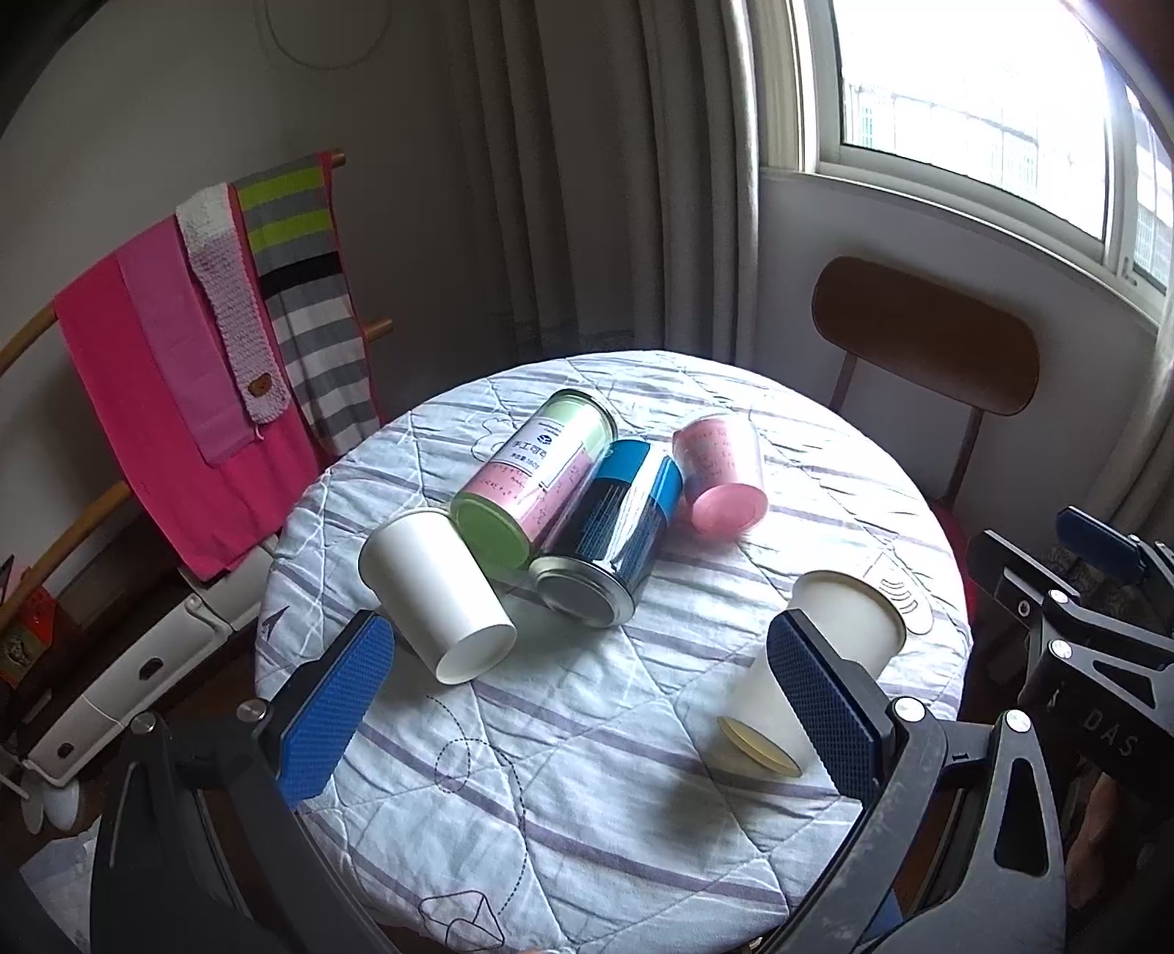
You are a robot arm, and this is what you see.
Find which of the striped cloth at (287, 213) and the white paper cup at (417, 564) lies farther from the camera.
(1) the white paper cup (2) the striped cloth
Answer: (2)
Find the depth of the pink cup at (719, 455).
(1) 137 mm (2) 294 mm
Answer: (2)
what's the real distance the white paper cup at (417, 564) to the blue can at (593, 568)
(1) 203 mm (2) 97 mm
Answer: (2)
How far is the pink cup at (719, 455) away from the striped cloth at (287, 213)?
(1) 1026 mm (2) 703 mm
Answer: (1)
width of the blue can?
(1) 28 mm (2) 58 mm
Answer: (2)
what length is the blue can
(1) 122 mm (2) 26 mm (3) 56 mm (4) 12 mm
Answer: (1)
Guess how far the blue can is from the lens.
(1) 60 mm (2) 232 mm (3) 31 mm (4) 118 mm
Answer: (2)
